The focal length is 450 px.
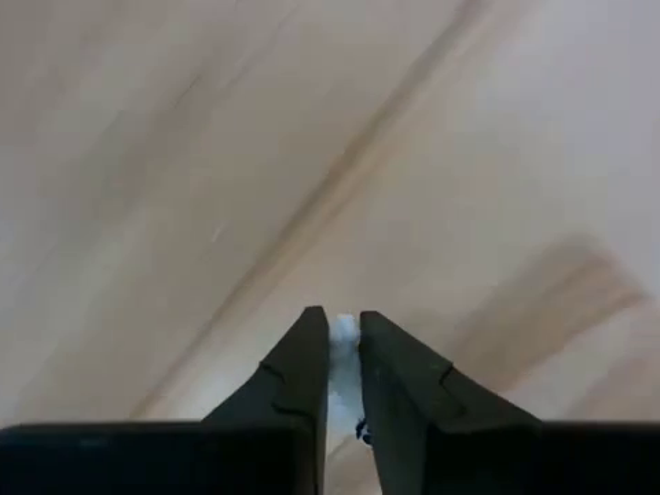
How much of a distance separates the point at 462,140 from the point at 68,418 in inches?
5.70

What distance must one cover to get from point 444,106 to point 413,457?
0.276 ft

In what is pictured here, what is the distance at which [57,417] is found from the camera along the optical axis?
0.444 ft

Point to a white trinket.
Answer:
(343, 330)

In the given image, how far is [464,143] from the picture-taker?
11.8 centimetres

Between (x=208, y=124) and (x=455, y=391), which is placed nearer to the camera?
(x=455, y=391)

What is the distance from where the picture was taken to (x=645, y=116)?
117 mm

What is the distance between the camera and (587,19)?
0.11 metres

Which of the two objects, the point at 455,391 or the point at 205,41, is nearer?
the point at 455,391

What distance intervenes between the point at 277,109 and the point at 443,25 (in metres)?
0.05

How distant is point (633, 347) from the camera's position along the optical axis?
0.432ft

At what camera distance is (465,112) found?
11.6 cm

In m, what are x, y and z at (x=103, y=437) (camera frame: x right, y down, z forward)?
(-0.018, 0.015, 0.034)

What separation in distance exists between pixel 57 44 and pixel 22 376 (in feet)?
0.32

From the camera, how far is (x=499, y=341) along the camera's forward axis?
13.1 cm

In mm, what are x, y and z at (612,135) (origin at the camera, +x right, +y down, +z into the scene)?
(72, -29, 118)

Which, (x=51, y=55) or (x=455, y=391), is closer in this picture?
(x=455, y=391)

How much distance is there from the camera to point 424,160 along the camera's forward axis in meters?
0.12
